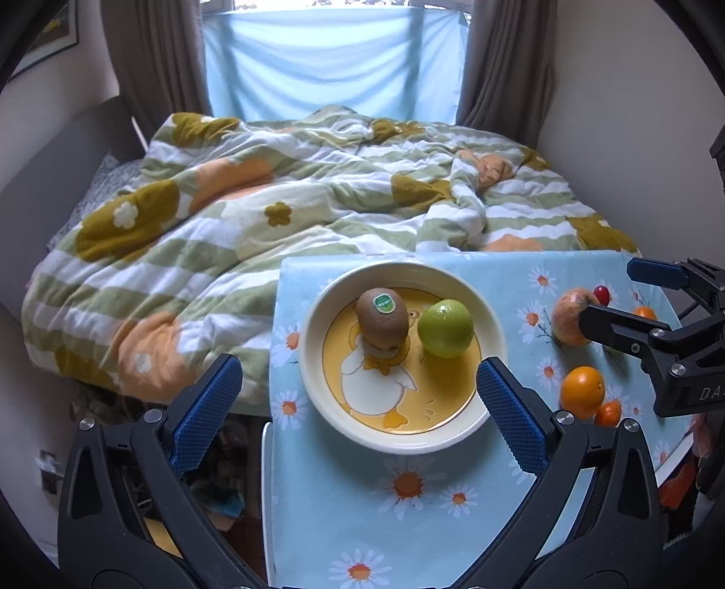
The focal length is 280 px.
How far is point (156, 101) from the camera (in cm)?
84.0
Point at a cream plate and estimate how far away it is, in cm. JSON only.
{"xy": [389, 275], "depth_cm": 30.9}
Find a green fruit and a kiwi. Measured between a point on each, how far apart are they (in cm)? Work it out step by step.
Green fruit: pixel (447, 321), depth ≈ 23.6 cm
Kiwi: pixel (381, 309), depth ≈ 25.9 cm
Offset in the image plane ≈ 5.7 cm
Depth offset = 25.9 - 23.6 = 2.3 cm
Distance = √(offset in the image plane² + depth offset²) = √(5.7² + 2.3²) = 6.1 cm
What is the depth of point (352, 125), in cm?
98.8
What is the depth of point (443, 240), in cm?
53.2
